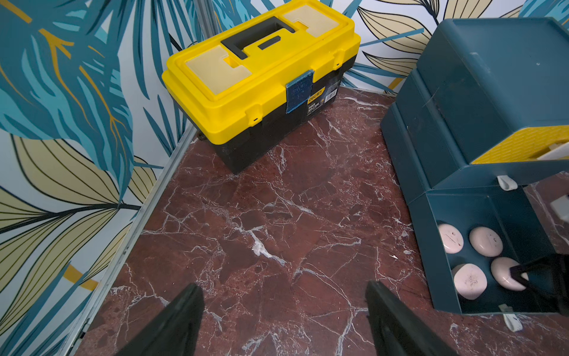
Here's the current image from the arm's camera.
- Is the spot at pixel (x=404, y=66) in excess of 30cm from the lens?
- Yes.
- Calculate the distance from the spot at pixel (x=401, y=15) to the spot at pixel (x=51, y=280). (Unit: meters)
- The distance is about 0.787m.
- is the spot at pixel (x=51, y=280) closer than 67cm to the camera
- Yes.
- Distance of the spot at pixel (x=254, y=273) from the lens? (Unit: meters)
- I'd estimate 0.348m.
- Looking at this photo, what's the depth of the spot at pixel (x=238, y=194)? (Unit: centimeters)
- That's 41.3cm.
